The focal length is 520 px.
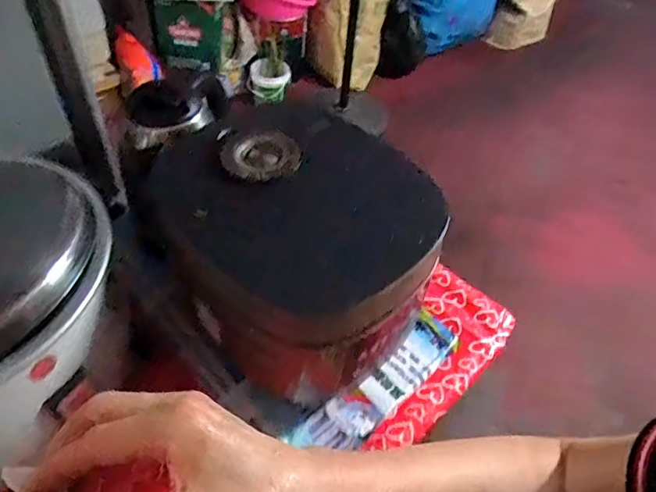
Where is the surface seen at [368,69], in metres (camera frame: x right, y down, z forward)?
(0.183, -0.799, 2.347)

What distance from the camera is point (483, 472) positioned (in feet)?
1.086

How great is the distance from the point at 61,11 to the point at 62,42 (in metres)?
0.036

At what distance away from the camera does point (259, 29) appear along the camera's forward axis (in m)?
2.002

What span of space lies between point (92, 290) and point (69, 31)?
349mm

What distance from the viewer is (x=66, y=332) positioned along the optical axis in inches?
18.64

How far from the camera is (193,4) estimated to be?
171.0cm

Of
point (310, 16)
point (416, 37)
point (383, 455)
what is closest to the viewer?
point (383, 455)

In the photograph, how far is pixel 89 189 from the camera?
53.7cm

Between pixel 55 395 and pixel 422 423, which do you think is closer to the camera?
pixel 55 395

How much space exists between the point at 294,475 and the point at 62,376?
31.2 cm

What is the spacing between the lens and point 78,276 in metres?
0.485

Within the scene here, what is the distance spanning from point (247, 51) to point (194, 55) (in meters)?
0.261

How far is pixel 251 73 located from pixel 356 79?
567 mm

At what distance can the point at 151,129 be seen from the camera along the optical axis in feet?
2.026

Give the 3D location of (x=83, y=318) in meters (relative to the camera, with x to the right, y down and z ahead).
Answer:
(-0.230, 0.068, 0.487)

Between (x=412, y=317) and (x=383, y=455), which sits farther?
(x=412, y=317)

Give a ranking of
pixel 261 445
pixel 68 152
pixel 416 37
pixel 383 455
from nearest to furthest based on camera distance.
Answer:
pixel 261 445
pixel 383 455
pixel 68 152
pixel 416 37

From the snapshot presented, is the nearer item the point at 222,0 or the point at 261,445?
the point at 261,445

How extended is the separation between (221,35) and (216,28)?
0.348ft

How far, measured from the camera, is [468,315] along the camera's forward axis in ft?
2.480

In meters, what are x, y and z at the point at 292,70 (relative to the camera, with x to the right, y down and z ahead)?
(-0.148, -0.729, 2.149)

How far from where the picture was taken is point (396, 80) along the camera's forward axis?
7.933 feet
